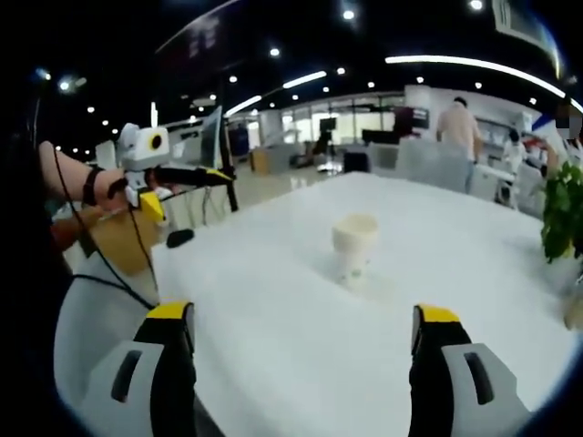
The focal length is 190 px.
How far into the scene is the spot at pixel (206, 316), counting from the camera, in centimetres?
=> 26.8 cm.
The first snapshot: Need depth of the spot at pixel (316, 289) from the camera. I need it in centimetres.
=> Maybe 32.0 cm.
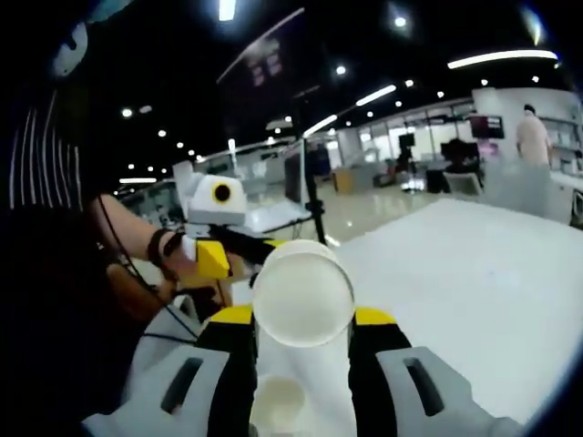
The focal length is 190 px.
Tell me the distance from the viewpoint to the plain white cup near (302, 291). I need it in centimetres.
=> That's 8.6 cm.
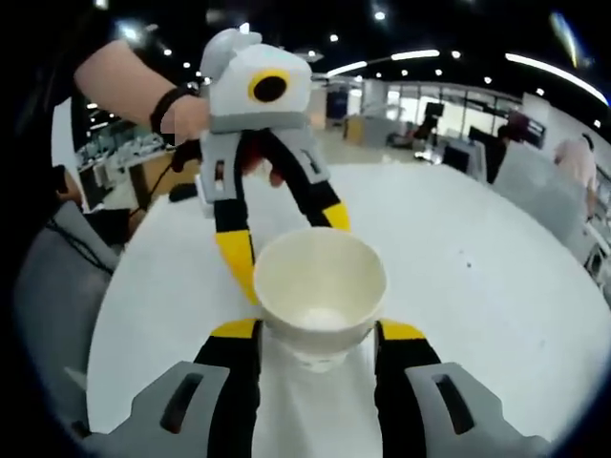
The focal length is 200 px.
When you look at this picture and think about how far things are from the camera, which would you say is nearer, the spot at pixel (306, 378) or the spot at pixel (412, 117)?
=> I'd say the spot at pixel (306, 378).
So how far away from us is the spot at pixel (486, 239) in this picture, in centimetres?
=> I'd say 31.5 cm.
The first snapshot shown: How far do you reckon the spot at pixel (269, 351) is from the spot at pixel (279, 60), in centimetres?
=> approx 457.8 cm
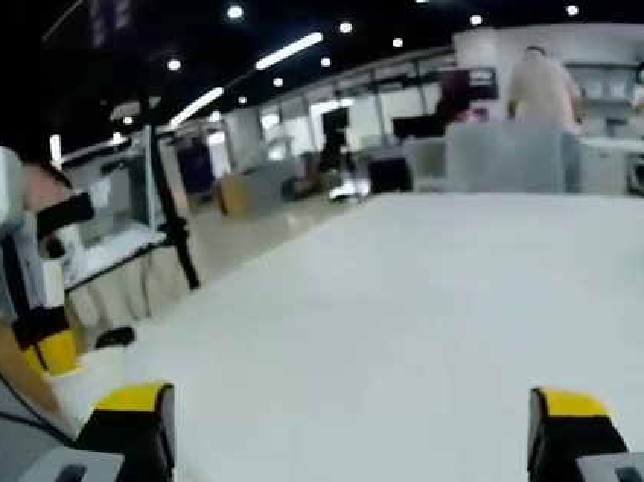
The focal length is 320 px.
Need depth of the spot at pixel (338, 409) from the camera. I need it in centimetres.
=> Maybe 30.5 cm.
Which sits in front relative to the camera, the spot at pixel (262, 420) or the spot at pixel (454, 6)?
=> Looks like the spot at pixel (262, 420).
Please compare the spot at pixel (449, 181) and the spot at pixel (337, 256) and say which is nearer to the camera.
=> The spot at pixel (337, 256), I think.
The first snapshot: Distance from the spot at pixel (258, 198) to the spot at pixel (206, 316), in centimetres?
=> Approximately 318.9 cm.
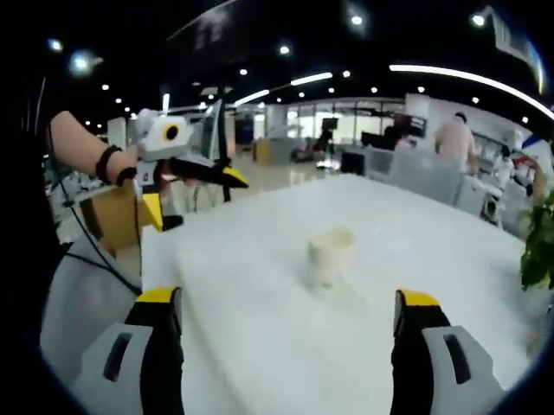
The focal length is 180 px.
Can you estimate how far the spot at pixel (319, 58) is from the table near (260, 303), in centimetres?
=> That's roughly 446.4 cm.
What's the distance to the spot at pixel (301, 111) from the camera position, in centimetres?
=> It's 512.0 cm away.
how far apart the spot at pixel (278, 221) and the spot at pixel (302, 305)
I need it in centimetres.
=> Straight line: 31.1 cm.
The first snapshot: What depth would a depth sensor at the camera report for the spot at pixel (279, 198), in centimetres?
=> Looks like 81.2 cm.
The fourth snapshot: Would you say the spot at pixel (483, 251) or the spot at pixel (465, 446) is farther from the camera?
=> The spot at pixel (483, 251) sits farther back.
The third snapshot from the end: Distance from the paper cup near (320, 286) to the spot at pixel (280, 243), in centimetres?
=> It comes to 4.1 cm.
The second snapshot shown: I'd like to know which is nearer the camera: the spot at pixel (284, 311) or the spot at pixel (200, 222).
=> The spot at pixel (284, 311), it seems.
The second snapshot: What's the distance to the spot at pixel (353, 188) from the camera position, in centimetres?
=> Looks like 505.5 cm.
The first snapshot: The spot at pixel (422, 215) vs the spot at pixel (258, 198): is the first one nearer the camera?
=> yep
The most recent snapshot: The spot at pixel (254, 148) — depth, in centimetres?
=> It's roughly 512.6 cm from the lens.
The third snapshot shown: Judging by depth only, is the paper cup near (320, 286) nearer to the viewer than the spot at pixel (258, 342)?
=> nope
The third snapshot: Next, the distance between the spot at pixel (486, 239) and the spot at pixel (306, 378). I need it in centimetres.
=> That's roughly 42.3 cm.
